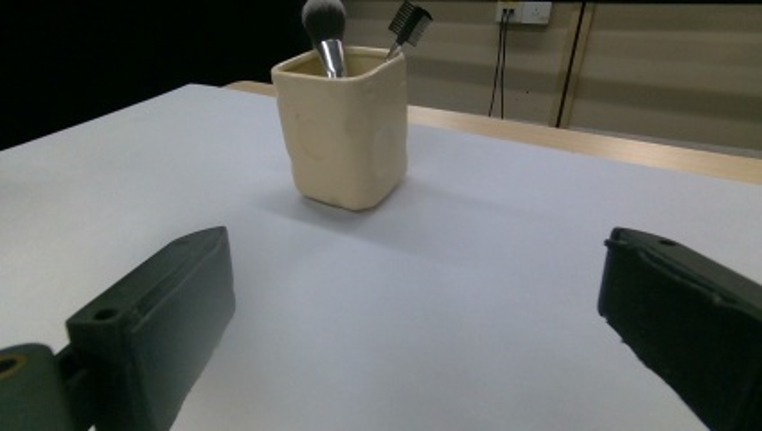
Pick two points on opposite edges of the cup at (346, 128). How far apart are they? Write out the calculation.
Actual size ≈ 9.7 cm
Edges: (283, 131), (407, 126)
Size in the image = √((407 - 283)² + (131 - 126)²) = 124 px
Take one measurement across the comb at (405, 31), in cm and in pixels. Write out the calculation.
Actual size ≈ 2.3 cm
Edges: (390, 22), (417, 39)
Size in the image = √((417 - 390)² + (39 - 22)²) = 32 px
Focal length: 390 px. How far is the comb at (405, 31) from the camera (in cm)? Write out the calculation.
Distance from the camera = focal length × actual size / size in the image = 390 × 2.3 / 32 = 28.0 cm
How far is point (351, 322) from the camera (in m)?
0.228
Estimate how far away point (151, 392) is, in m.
0.062
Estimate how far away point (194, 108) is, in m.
0.542
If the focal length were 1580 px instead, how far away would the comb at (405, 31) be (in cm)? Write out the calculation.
Distance from the camera = focal length × actual size / size in the image = 1580 × 2.3 / 32 = 113.6 cm
